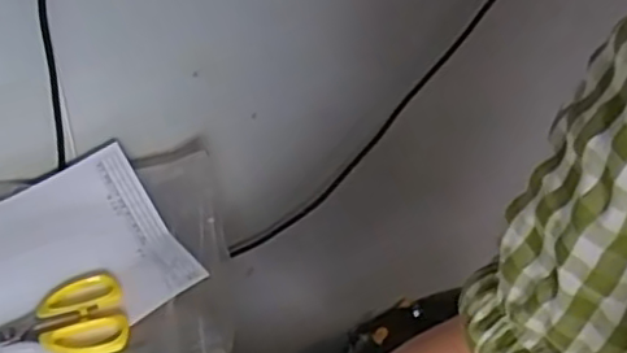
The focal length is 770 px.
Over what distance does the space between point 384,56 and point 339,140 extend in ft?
0.396

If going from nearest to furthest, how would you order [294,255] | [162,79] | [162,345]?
[162,345] → [162,79] → [294,255]

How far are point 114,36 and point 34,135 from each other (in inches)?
14.44

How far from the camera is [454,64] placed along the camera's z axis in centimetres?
102.0

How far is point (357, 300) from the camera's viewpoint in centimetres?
121.3

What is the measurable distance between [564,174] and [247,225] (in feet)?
2.423

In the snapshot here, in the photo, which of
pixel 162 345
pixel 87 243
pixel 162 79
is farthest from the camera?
pixel 162 79

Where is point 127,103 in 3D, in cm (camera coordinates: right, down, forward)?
(-20.4, -8.0, 83.2)

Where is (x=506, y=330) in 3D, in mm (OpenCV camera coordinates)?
(78, 62, 331)

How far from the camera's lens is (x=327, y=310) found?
120.1 cm

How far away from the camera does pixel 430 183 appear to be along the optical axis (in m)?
1.112

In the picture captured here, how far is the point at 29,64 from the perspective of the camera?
95.9 centimetres

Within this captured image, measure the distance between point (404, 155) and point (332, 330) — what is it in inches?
13.06

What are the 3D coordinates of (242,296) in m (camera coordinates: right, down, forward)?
(-0.101, 0.169, 1.095)

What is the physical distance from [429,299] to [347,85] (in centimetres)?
45.4

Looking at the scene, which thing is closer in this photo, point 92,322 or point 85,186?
point 92,322

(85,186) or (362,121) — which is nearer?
(85,186)

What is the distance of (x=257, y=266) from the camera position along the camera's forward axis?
3.486ft

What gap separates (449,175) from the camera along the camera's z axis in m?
1.126

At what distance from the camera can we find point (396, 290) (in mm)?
1237

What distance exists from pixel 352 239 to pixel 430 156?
0.157m

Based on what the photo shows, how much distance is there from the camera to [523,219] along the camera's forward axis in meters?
0.311
